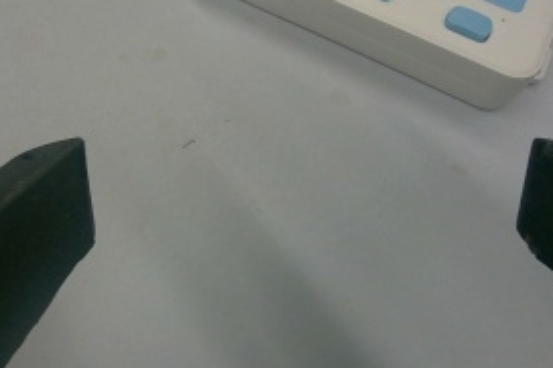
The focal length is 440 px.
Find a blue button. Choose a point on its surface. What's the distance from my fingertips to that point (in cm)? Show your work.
Where the fingertips would meet: at (300, 159), depth ≈ 11.2 cm
Blue button: at (468, 21), depth ≈ 17.8 cm
Ahead = object depth − fingertip depth = 17.8 − 11.2 = 6.6 cm
Right of the fingertips ≈ 7.3 cm
Down from the fingertips ≈ -5.1 cm
Distance = √(ahead² + right² + down²) = √(6.6² + 7.3² + (-5.1)²) = 11.1 cm
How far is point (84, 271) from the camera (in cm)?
16.8
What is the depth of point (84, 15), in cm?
22.3
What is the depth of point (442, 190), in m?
0.180
